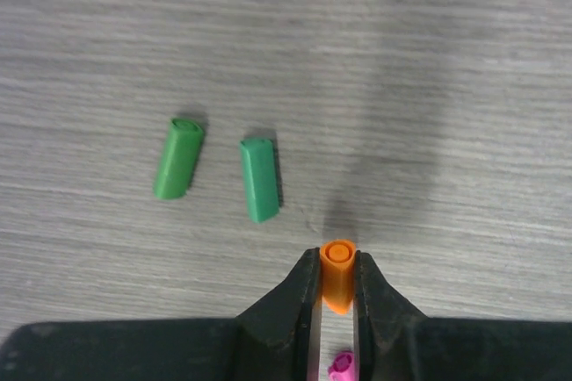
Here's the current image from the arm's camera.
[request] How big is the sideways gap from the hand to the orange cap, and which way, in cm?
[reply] Just about 0.1 cm to the right.
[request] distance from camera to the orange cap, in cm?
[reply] 13.1 cm from the camera.
